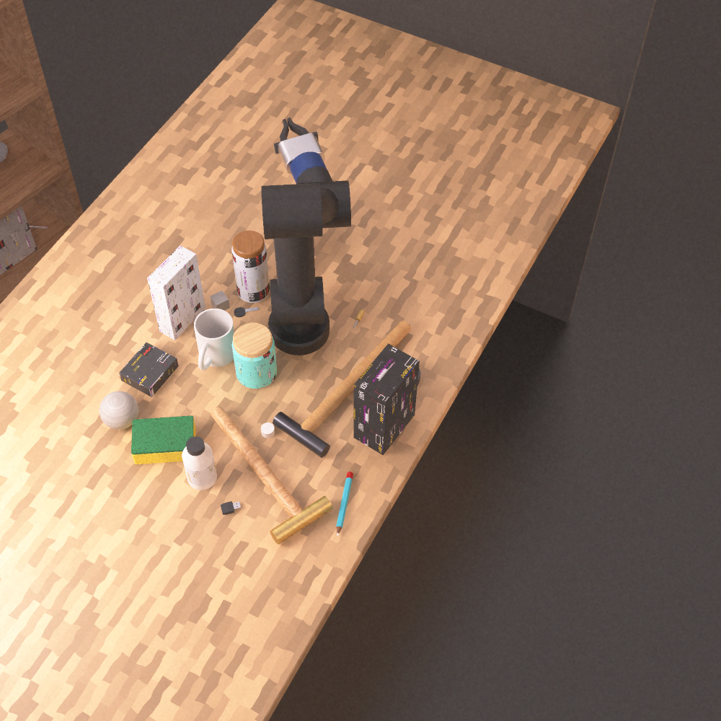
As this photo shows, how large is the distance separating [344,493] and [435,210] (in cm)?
68.5

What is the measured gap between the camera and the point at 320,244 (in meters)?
2.24

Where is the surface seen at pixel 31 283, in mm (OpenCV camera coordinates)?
(-641, -149, 2175)

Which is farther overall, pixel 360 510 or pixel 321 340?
pixel 321 340

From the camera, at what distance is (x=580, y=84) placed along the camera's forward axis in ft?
8.14

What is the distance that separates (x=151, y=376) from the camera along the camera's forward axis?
2020 mm

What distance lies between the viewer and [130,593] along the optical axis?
1.81 metres

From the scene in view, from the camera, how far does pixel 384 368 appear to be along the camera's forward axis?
1.86 meters

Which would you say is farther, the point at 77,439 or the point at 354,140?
the point at 354,140

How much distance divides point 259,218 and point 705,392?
1382 mm

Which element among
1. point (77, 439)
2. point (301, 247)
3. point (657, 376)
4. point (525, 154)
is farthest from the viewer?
point (657, 376)

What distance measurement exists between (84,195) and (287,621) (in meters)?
1.97

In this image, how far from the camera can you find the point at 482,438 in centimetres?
289.7

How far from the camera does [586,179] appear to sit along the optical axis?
8.799 ft

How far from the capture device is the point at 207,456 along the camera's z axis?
73.14 inches

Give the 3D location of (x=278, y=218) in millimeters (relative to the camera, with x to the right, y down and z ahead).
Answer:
(-130, -227, 1779)

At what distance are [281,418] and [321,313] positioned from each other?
202mm

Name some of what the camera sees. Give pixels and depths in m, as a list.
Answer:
- pencil (344, 502): 1.897 m
